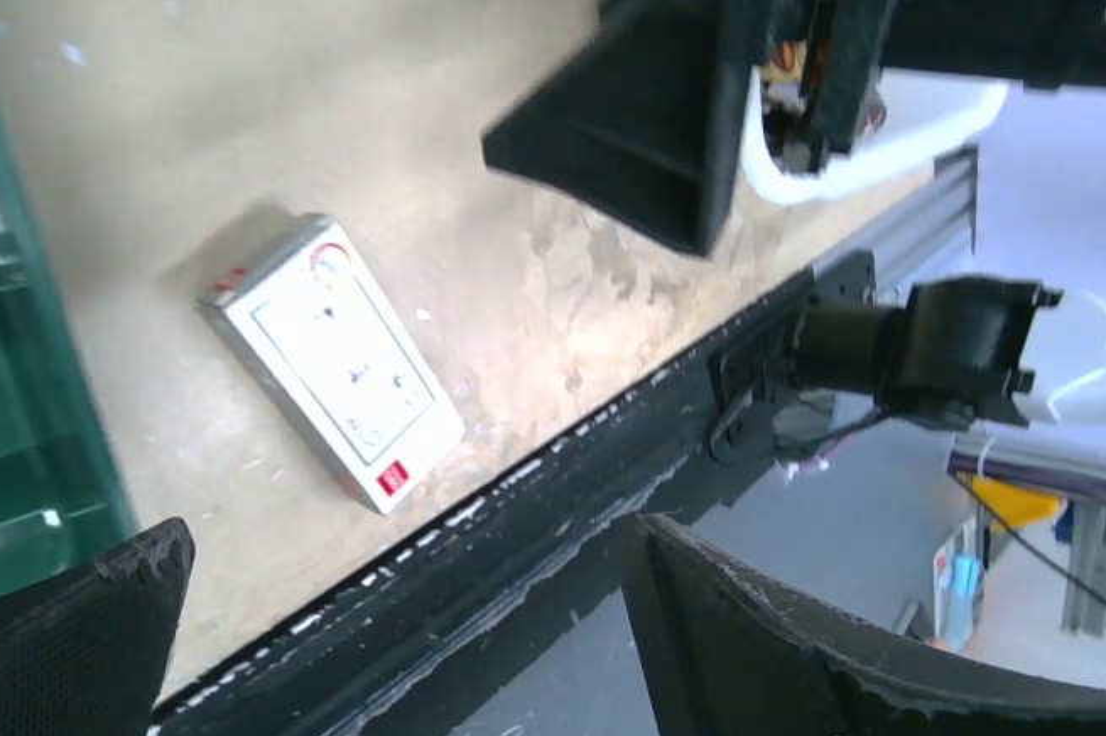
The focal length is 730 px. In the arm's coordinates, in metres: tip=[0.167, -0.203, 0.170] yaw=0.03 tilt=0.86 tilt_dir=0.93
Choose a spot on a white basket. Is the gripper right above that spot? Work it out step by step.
White basket: pixel (944, 107)
Where the gripper would land: (184, 409)
Offset right in the image ~ 0.396 m
Offset up in the image ~ 0.145 m
Image right, in the arm's axes = (cos(yaw), sin(yaw)) = (cos(0.03), sin(0.03)) = (1.000, 0.030)
Image up, in the arm's axes = (-sin(yaw), cos(yaw)) = (-0.030, 1.000)
Move = offset right * image right + offset up * image up = 0.396 * (1.000, 0.030) + 0.145 * (-0.030, 1.000) = (0.392, 0.157) m
New position = tip + move = (0.167, -0.203) + (0.392, 0.157) = (0.559, -0.046) m
Distance to move = sqrt(0.392**2 + 0.157**2) = 0.422 m
Lined up (within 0.02 m)? 0.422 >= 0.02, so no
